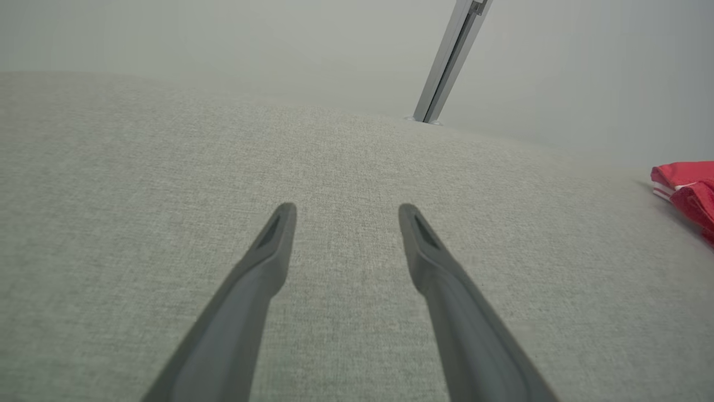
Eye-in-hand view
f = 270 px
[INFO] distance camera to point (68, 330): 4 in
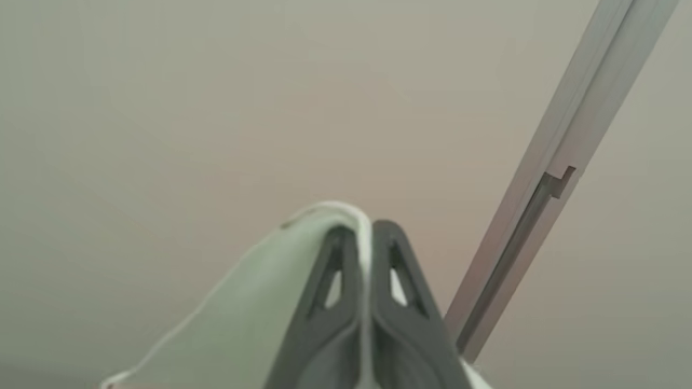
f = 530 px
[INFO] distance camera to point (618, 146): 20 in
